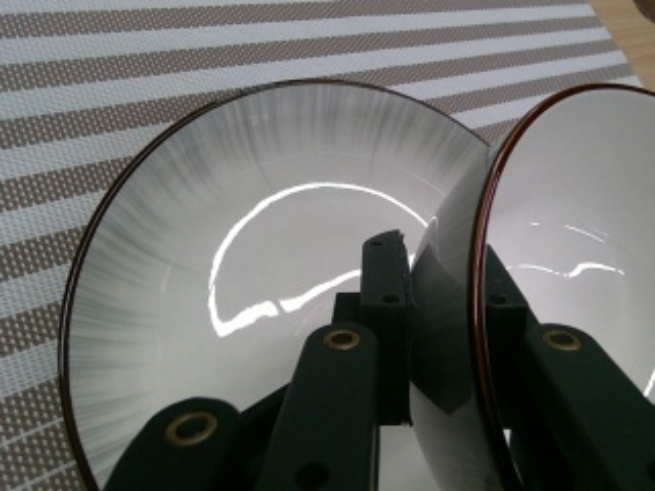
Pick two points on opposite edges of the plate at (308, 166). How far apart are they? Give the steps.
Actual size ≈ 14.7 cm
Opposite edges: (68, 422), (381, 90)
Size in pixels = √((381 - 68)² + (422 - 90)²) = 456 px
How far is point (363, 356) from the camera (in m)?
0.07
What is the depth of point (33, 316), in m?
0.14
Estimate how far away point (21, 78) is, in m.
0.16
